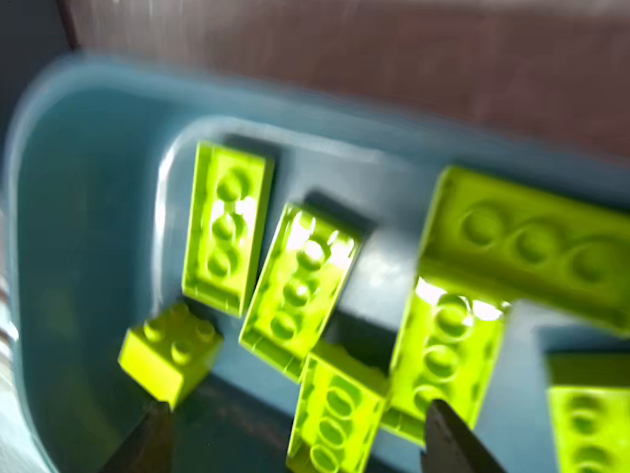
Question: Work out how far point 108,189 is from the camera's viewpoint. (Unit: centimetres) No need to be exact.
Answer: ~17 cm

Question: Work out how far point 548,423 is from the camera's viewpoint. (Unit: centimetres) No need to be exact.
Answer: ~16 cm

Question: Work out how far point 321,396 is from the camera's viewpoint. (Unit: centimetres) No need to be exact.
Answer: ~17 cm

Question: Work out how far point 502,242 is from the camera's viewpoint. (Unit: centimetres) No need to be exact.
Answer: ~14 cm

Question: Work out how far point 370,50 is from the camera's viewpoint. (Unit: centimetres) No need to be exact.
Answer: ~15 cm

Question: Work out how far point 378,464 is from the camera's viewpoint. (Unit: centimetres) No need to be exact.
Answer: ~19 cm

